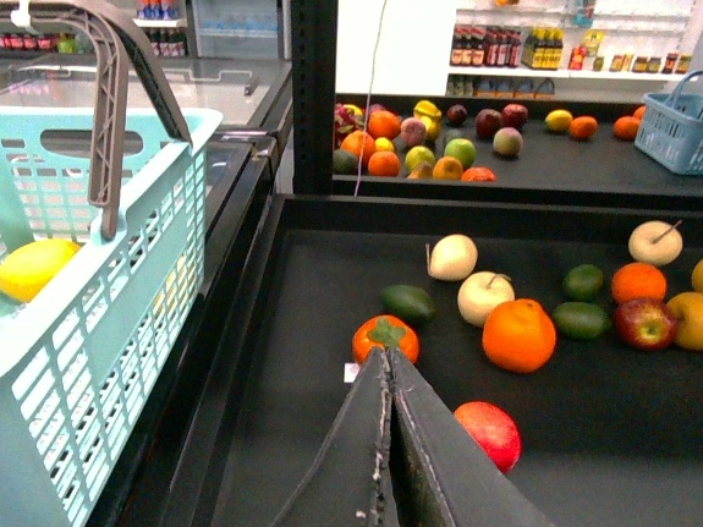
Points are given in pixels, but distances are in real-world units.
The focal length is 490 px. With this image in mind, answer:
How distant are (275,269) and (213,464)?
0.418m

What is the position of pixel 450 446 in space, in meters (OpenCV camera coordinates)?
(0.014, 0.026, 0.071)

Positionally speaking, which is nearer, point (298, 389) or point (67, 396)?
point (67, 396)

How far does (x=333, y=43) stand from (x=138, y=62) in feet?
2.112

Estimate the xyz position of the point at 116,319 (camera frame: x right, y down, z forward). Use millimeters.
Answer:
(-150, 36, 306)

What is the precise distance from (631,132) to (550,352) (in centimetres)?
131.1

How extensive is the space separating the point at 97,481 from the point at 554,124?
1.731 metres

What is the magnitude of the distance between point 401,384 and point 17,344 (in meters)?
0.179

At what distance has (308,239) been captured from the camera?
0.965 m

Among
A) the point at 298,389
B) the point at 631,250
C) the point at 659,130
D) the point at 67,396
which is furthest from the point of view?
the point at 659,130

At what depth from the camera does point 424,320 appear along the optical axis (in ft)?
2.404

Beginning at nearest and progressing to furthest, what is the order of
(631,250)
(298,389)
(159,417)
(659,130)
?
(159,417), (298,389), (631,250), (659,130)

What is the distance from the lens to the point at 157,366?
0.405 m

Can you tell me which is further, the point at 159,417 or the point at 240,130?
the point at 240,130

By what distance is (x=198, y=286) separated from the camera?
0.521m

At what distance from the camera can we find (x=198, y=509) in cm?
42.8

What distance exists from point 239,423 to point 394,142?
3.626 ft

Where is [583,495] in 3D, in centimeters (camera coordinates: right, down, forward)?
(25.2, 25.3, 53.5)

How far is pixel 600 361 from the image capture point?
70.4 cm

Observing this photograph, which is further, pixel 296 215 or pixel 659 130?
pixel 659 130

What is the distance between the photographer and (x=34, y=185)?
50.2 cm

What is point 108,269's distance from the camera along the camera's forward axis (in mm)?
284

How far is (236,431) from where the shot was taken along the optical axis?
1.878 feet
